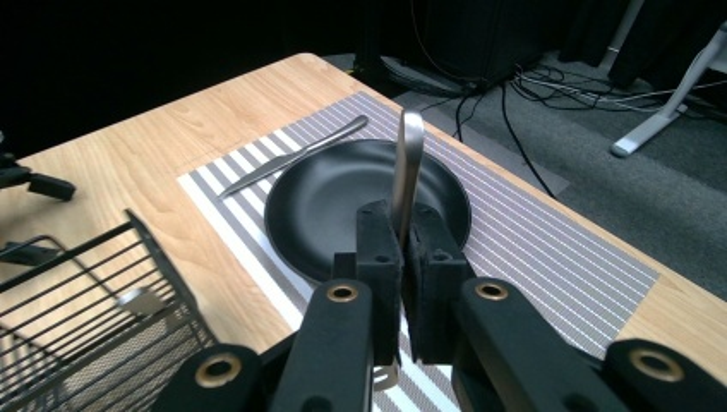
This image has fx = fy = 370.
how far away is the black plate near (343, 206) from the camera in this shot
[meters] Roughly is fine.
The depth is 0.4 m.

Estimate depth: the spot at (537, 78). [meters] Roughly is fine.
I'd estimate 1.8 m.

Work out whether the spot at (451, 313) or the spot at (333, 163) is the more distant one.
I'd go with the spot at (333, 163).

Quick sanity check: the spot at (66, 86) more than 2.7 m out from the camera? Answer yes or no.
no

